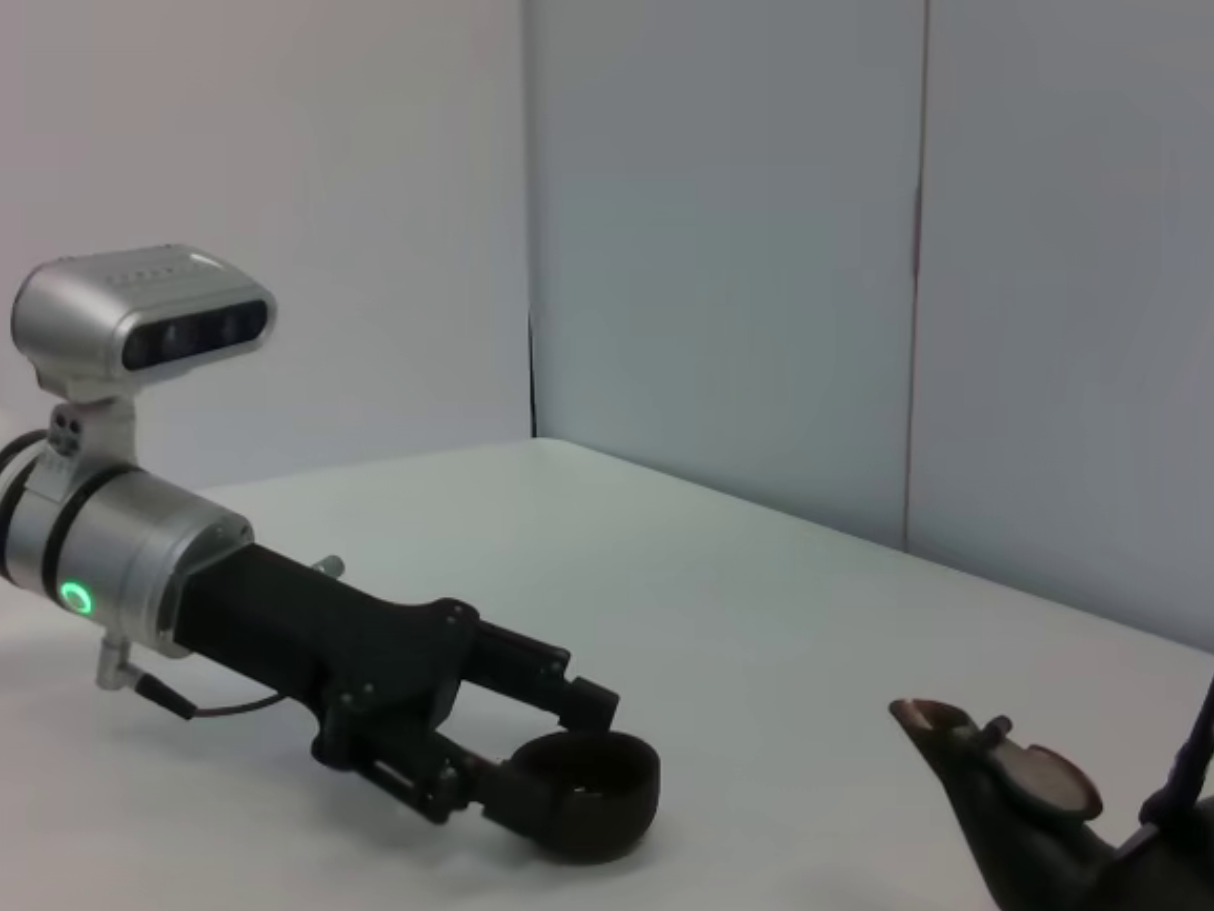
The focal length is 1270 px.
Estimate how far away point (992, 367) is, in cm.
65.7
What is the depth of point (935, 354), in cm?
68.5
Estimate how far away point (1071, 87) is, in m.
0.59
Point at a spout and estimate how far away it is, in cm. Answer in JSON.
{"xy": [1021, 800], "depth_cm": 24.9}
